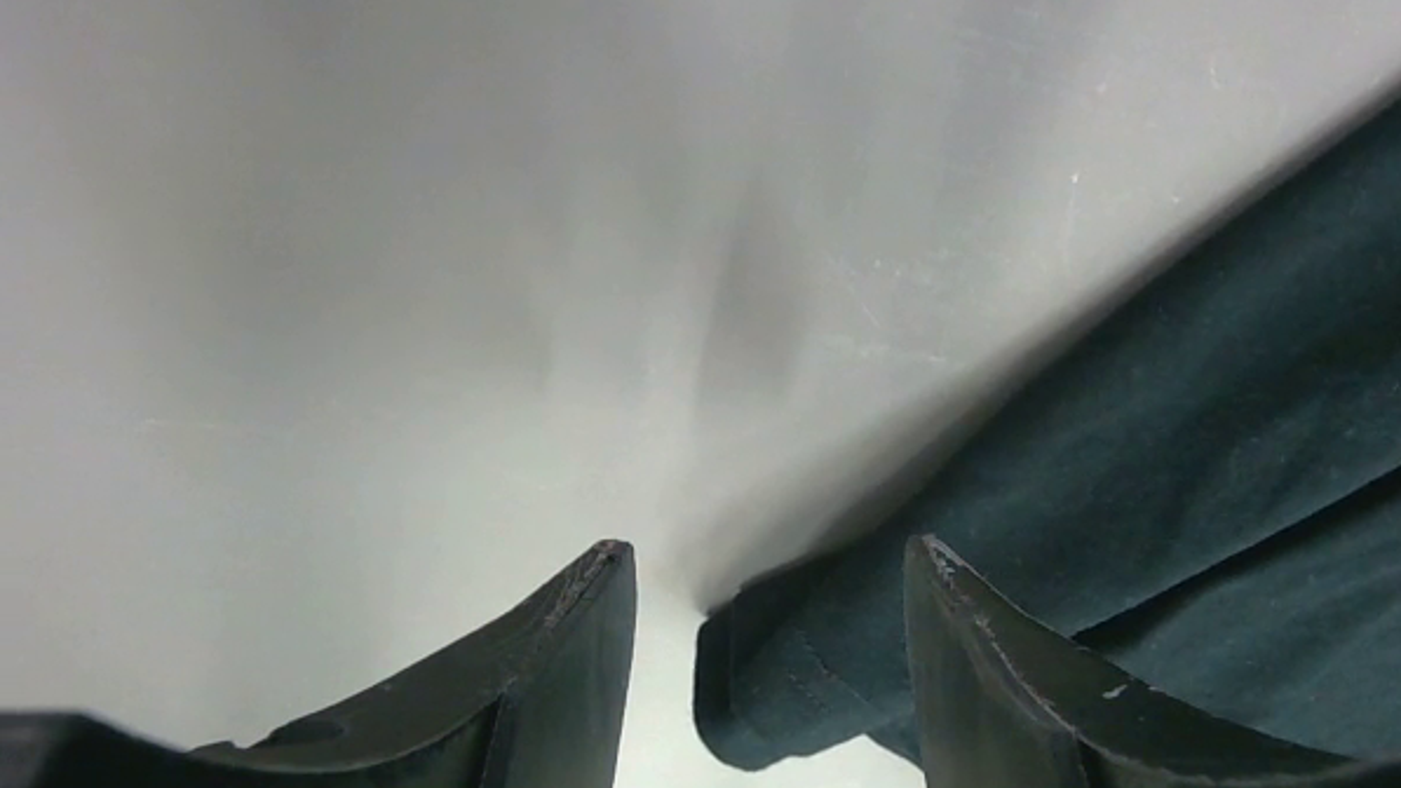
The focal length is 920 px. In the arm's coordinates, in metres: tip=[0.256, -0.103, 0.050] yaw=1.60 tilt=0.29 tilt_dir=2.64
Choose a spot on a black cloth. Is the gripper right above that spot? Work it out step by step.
Black cloth: at (1242, 496)
Spot straight below the gripper: (738, 429)
Error right in the image ≈ 0.094 m
Error up in the image ≈ -0.009 m
Image right, in the arm's axes = (cos(yaw), sin(yaw)) = (cos(1.60), sin(1.60)) = (-0.029, 1.000)
Image up, in the arm's axes = (-sin(yaw), cos(yaw)) = (-1.000, -0.029)
Move = error right × image right + error up × image up = 0.094 × (-0.029, 1.000) + (-0.009) × (-1.000, -0.029) = (0.006, 0.094) m
Goal = tip + move = (0.256, -0.103) + (0.006, 0.094) = (0.262, -0.009) m
Distance to move = √(0.006² + 0.094²) = 0.094 m
Lined up (within 0.02 m)? 0.094 ≥ 0.02, so no
